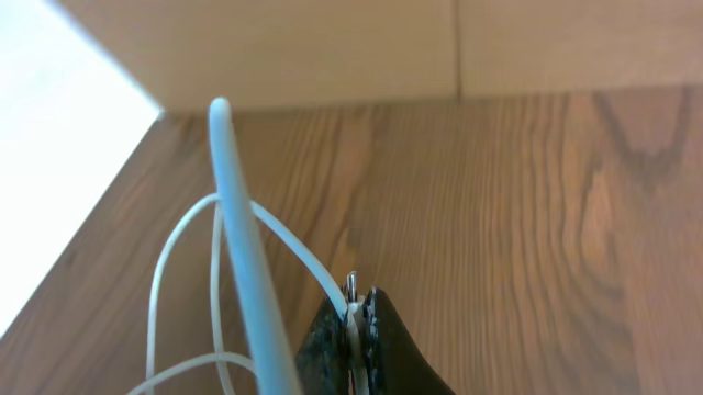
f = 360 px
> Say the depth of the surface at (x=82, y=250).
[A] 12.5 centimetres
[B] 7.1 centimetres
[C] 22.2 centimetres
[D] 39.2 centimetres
D
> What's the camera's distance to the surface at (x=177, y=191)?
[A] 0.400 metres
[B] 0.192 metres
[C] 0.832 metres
A
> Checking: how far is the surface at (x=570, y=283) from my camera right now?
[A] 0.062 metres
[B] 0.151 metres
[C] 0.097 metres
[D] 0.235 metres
D
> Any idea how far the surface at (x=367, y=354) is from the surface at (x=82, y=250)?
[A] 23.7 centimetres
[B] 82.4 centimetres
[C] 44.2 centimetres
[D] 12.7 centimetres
C
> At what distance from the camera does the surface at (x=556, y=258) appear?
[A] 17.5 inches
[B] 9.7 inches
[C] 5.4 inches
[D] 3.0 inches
B
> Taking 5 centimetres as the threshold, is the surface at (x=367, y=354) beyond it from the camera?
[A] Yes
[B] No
A
